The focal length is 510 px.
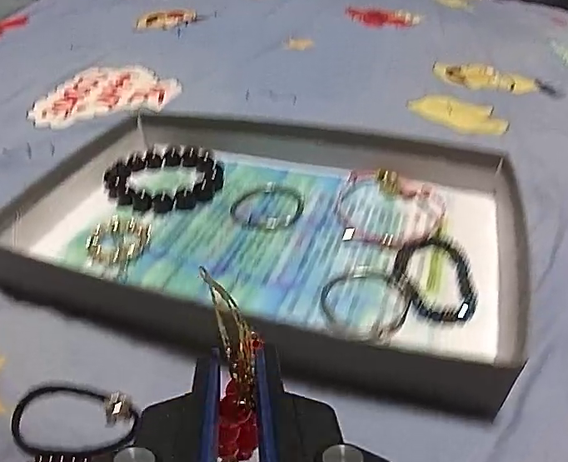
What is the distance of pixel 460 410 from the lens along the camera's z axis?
0.673 feet

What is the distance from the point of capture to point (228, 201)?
34.9cm

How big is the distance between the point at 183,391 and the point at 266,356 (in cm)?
11.8

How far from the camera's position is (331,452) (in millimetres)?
81

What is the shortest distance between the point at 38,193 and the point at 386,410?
25.6 centimetres

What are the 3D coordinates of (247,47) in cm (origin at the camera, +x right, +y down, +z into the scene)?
(-4.3, -23.4, 62.7)

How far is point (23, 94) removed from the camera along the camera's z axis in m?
0.52

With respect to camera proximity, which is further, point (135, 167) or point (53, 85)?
point (53, 85)

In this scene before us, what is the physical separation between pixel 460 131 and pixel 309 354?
29.8cm

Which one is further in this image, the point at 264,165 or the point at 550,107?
the point at 550,107

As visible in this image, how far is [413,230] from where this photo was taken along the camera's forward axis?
318 millimetres

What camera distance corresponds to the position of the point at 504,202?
0.32 meters

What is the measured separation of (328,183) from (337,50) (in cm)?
32.4

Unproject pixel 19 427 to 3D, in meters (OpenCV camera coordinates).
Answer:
(-0.120, 0.091, 0.200)

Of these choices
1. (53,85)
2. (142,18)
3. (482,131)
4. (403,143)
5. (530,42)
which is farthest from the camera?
(142,18)

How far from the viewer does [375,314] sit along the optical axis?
0.26 metres

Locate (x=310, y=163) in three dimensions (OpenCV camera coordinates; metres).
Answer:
(0.020, -0.050, 0.380)

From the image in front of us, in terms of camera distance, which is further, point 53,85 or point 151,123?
point 53,85

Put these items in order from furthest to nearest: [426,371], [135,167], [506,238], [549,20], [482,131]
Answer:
[549,20], [482,131], [135,167], [506,238], [426,371]

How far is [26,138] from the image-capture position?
1.428 feet

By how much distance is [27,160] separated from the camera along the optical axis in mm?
405

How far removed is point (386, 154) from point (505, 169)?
0.281ft

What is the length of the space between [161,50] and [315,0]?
0.36m
